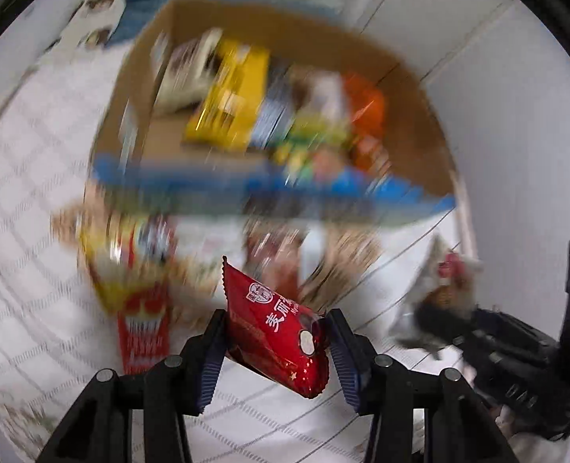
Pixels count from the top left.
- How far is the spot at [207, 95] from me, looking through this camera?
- approx. 0.237 metres
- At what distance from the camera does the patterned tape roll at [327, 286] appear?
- I can't find the patterned tape roll in this picture.
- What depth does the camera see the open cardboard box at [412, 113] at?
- approx. 0.254 metres
